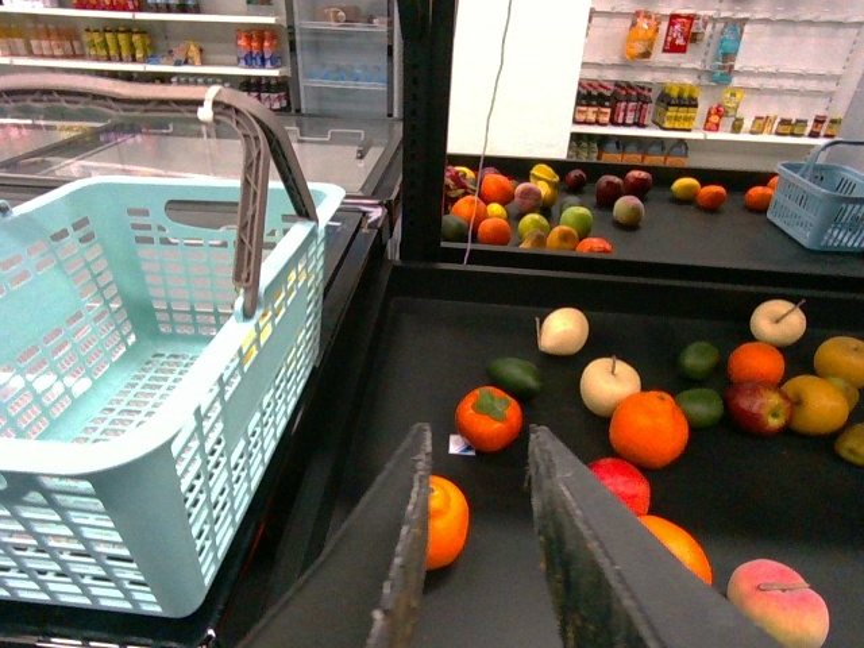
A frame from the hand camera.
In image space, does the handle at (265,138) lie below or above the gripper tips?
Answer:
above
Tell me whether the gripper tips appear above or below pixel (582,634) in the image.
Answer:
above
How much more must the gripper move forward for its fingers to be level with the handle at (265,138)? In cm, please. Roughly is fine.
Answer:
26
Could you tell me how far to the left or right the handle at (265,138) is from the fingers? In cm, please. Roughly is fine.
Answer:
left by 11
